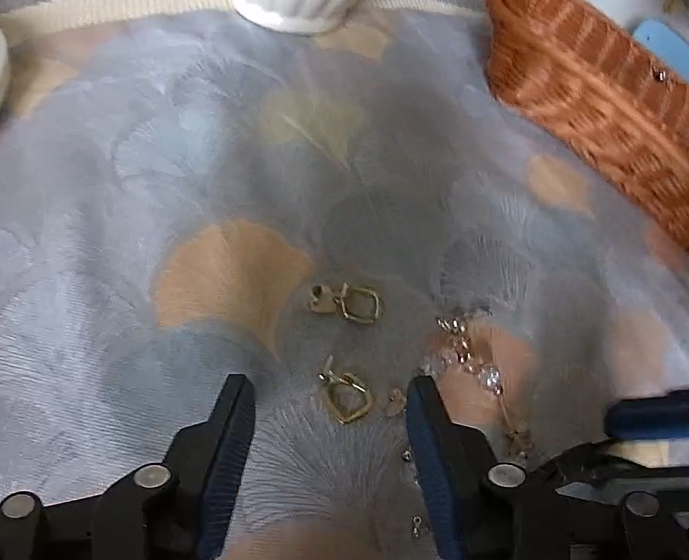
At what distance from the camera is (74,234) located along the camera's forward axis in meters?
0.14

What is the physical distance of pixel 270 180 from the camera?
18.1cm

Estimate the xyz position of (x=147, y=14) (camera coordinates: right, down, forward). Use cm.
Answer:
(-11.1, -14.9, 21.4)

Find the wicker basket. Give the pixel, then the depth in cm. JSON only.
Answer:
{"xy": [638, 119], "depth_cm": 20.3}

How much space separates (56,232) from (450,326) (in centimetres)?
14.8

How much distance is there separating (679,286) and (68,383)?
12.44 inches

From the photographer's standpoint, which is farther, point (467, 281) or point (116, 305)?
point (467, 281)

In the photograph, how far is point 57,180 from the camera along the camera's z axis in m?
0.15

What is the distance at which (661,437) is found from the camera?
0.13m

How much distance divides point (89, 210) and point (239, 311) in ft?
0.23

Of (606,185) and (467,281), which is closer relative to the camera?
(467,281)

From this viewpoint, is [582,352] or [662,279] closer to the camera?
[582,352]

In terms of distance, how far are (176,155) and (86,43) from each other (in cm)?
10.0

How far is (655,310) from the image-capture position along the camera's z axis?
0.709 feet

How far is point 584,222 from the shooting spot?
0.23m

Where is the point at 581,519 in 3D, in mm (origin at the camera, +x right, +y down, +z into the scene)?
(43, 43, 68)

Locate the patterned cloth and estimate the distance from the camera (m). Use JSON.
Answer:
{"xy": [59, 232], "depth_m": 0.141}

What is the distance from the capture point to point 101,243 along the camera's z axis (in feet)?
0.47

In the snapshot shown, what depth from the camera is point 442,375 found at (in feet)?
0.52
